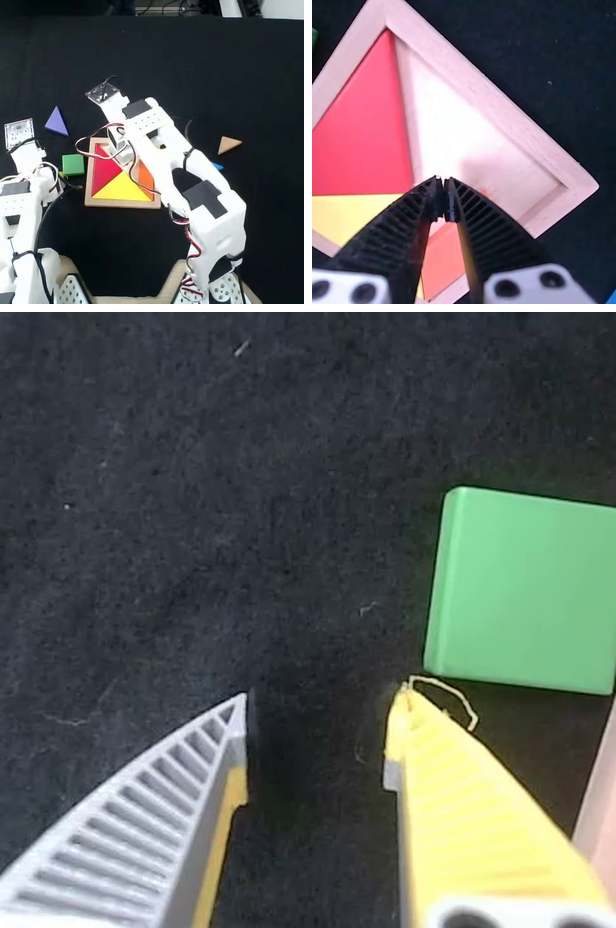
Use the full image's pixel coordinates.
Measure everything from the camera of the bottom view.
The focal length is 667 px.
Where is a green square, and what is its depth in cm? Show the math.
Position in the image: (531, 590)
Endpoints: (517, 684), (542, 498)
Span in pixels = sqrt((542 - 517)^2 + (684 - 498)^2) = 188 px
Actual span: about 3.4 cm
Distance from the camera = focal length * actual span / span in pixels = 667 * 3.4 / 188 = 12.1 cm
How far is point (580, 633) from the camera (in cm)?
12.3
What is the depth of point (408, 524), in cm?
12.9
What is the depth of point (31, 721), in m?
0.127
